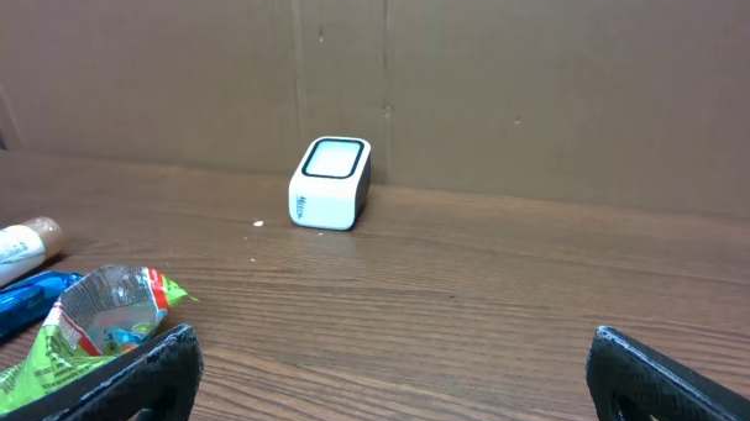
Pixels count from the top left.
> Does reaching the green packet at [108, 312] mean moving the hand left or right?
Left
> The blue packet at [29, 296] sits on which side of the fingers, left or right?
Left
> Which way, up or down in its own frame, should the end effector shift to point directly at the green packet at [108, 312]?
Down
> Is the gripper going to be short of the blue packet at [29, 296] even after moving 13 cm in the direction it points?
Yes
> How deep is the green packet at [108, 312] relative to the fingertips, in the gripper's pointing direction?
~170 mm
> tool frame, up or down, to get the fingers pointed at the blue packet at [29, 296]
Down
